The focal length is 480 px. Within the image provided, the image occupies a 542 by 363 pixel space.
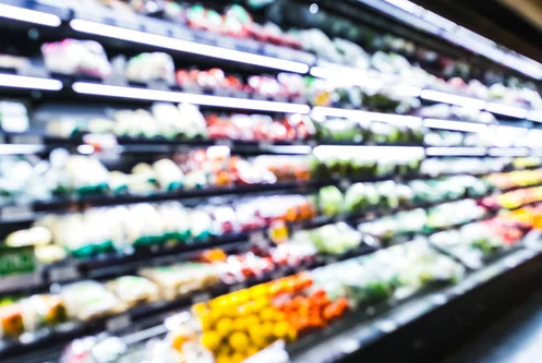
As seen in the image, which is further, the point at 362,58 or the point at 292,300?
the point at 362,58

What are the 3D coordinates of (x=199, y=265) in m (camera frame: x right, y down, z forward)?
(-0.32, 0.38, 2.14)

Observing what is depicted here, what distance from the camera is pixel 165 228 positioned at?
1.95 m

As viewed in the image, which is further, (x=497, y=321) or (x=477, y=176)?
(x=477, y=176)

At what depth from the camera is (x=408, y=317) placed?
2.90 meters

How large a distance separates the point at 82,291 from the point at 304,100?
4.90 ft

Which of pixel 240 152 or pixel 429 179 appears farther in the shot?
pixel 429 179

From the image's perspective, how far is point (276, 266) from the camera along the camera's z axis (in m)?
2.40

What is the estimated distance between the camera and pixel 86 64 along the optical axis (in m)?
1.67

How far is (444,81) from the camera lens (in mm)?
4020

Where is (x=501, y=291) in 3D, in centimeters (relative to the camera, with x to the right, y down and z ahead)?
(189, 91, 402)

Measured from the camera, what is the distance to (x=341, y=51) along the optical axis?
116 inches

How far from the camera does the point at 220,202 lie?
250cm

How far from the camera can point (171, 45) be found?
6.39ft

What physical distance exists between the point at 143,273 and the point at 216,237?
354mm

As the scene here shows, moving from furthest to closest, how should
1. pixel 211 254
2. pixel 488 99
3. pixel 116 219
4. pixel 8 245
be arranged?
pixel 488 99 → pixel 211 254 → pixel 116 219 → pixel 8 245

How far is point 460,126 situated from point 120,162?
3147mm

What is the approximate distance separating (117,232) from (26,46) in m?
0.83

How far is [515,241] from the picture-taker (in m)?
4.79

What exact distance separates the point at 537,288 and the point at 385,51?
295 centimetres

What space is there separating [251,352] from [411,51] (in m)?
2.58

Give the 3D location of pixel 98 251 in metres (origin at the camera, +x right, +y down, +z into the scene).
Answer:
(-0.63, 0.25, 1.72)

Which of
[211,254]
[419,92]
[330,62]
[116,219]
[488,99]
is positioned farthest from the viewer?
[488,99]
